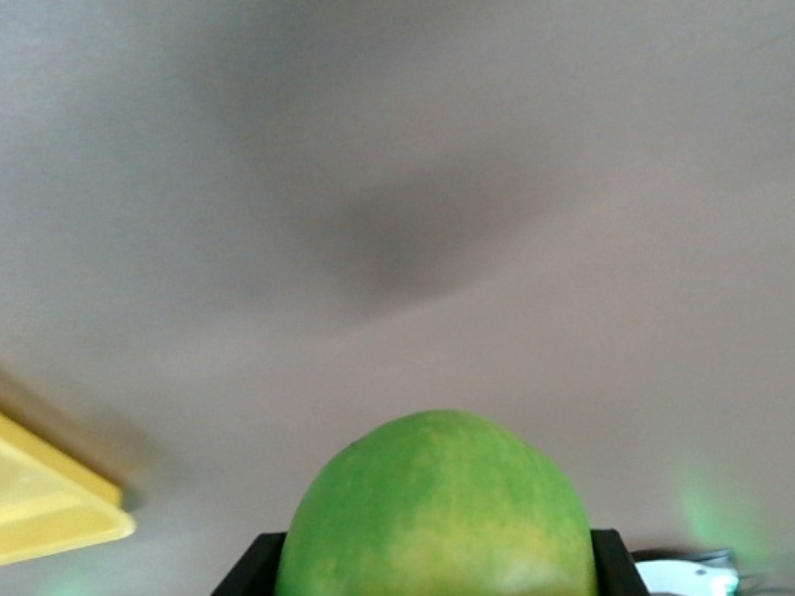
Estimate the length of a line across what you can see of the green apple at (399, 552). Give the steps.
Physical size ≈ 6.7 cm
Edges: (283, 552), (591, 552)
Size in the image = 591 - 283 = 308 px
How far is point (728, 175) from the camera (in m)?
0.294
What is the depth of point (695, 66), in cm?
25.6
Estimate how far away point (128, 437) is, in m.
0.452
